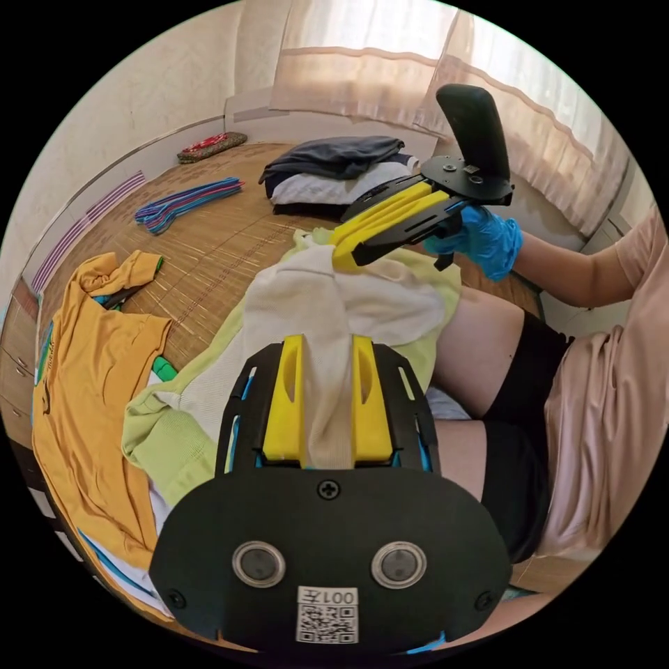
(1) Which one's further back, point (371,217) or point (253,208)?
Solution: The farther one is point (253,208).
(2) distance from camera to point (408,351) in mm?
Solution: Close to 215 millimeters.
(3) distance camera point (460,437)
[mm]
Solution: It's roughly 198 millimeters from the lens.
